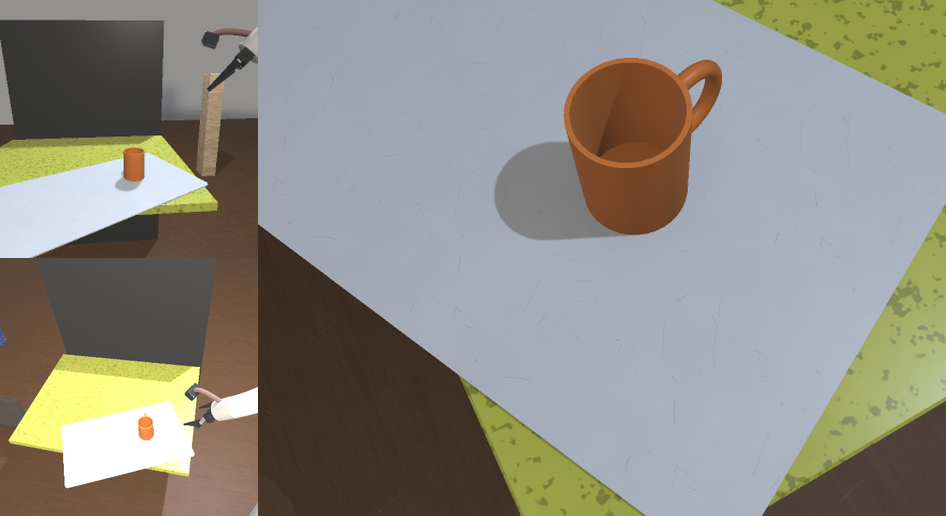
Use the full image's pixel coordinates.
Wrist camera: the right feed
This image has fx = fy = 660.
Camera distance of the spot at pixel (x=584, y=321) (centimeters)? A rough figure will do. The camera is 39 centimeters from the spot at pixel (x=584, y=321).
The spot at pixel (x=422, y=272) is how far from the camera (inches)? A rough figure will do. It's about 16 inches away.
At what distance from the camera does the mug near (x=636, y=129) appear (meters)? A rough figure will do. It's roughly 0.41 meters from the lens.
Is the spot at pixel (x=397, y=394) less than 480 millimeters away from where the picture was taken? No.
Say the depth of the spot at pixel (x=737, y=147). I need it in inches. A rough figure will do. The spot at pixel (x=737, y=147) sits about 16 inches away.
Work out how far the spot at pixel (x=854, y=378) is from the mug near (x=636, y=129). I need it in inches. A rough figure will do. Straight line: 8 inches.
